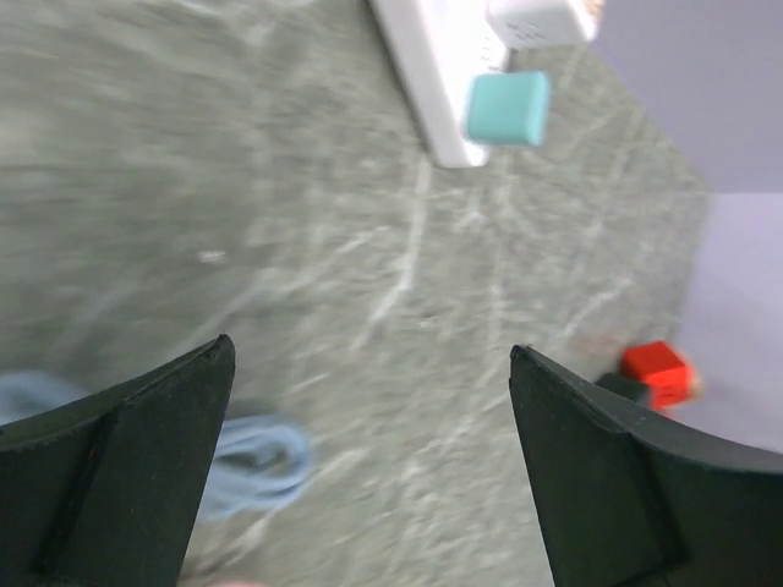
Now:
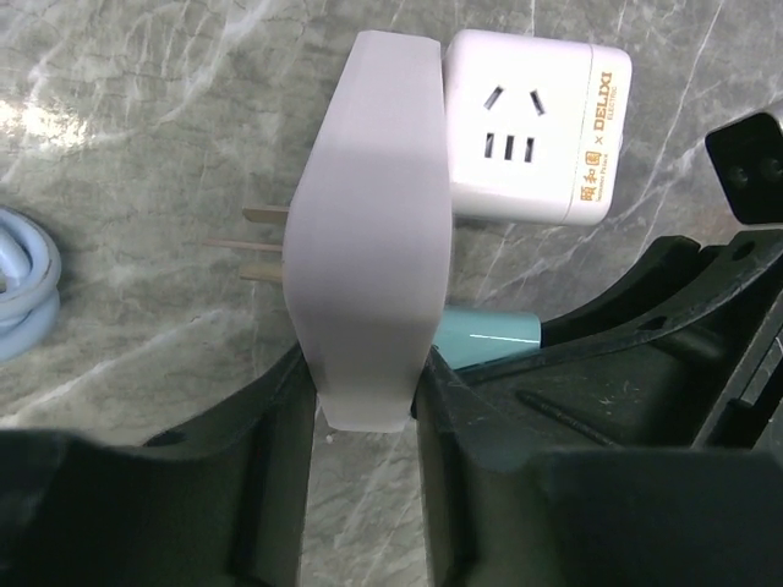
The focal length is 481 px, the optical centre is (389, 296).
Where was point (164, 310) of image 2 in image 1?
[329, 455]
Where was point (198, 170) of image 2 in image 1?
[352, 385]
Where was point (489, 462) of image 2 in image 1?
on the gripper
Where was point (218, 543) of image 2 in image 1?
on the gripper
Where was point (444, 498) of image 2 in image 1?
on the gripper
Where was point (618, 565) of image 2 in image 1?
on the gripper
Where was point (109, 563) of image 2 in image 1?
on the gripper
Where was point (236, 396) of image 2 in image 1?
on the gripper
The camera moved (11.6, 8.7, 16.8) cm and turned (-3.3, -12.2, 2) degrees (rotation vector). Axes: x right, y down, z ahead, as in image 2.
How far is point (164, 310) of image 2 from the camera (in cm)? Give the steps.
Same point in image 1: (329, 455)
Lens distortion: small
With the camera's turn undone = (329, 455) rotated by (3.3, 12.2, -2) degrees = (437, 425)
Disparity in x = 437 - 164 = 273 px
Pixels from centre = 437 - 389 = 48 px
Depth = (focal length × move right - pixels from centre × move ahead) / disparity = (481 × 11.6 - 48 × 16.8) / 273 = (5579.6 - 806.4) / 273 = 4773.2 / 273 = 17.5 cm
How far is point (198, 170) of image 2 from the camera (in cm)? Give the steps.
Same point in image 1: (352, 385)
Lens distortion: small
With the camera's turn undone = (352, 385) rotated by (3.3, 12.2, -2) degrees = (457, 356)
Disparity in x = 457 - 198 = 259 px
Pixels from centre = 457 - 389 = 68 px
Depth = (focal length × move right - pixels from centre × move ahead) / disparity = (481 × 11.6 - 68 × 16.8) / 259 = (5579.6 - 1142.4) / 259 = 4437.2 / 259 = 17.1 cm
